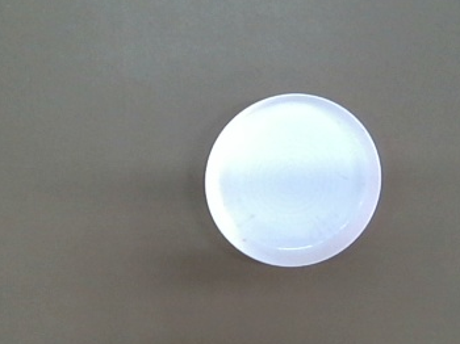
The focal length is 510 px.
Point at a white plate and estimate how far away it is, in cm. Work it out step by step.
Location: (295, 167)
Edge pixels: (205, 179), (380, 179)
Span in the image = 380 - 205 = 175 px
Actual span: about 18.4 cm
Depth = focal length * actual span / span in the image = 510 * 18.4 / 175 = 53.6 cm
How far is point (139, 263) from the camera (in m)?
0.58
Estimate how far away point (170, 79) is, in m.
0.53
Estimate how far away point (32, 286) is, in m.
0.58
